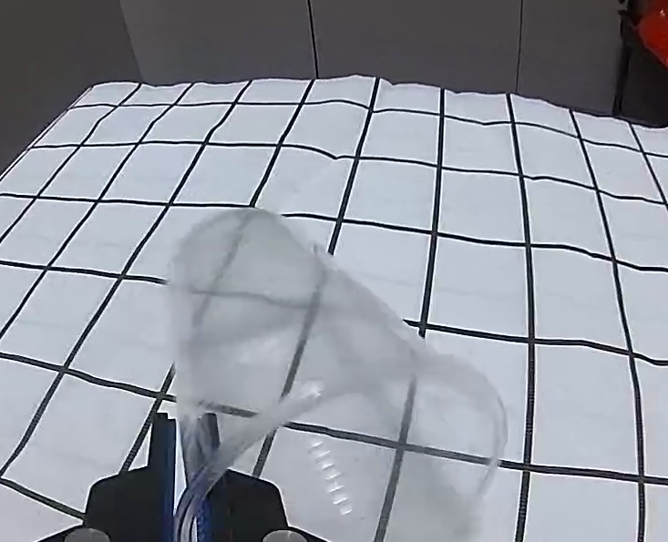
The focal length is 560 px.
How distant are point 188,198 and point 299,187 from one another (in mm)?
50

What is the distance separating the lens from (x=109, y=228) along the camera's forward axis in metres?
0.232

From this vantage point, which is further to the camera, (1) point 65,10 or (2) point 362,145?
(1) point 65,10

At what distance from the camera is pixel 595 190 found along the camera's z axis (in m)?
0.243

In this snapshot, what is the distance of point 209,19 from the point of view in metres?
0.911

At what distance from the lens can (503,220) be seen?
22.8 centimetres

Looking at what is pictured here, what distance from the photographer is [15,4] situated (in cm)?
62.8

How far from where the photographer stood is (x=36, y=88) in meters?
0.707

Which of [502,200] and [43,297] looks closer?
[43,297]

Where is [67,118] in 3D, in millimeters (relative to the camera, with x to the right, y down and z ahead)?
(-162, -99, 314)

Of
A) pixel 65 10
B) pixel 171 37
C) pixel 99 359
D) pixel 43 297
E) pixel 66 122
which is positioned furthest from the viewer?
pixel 171 37

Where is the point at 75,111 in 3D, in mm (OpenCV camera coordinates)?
(-159, -105, 319)

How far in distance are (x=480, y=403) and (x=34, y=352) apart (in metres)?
0.157

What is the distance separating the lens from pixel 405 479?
0.150 m

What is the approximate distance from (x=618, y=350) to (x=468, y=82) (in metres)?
0.830

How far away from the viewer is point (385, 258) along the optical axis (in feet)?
0.702

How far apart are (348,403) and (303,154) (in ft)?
0.446
